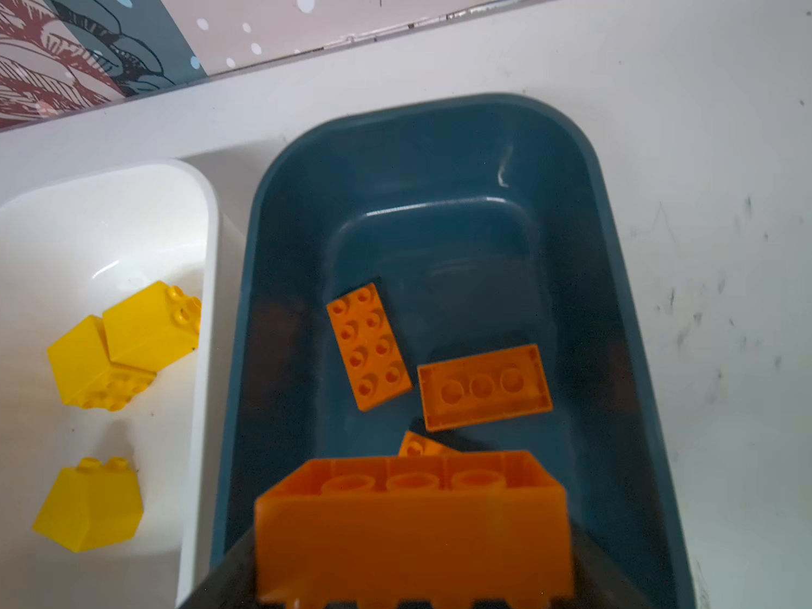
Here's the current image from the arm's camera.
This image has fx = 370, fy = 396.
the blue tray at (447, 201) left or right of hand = Right
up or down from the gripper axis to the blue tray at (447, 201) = Up
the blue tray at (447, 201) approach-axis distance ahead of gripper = 18 cm
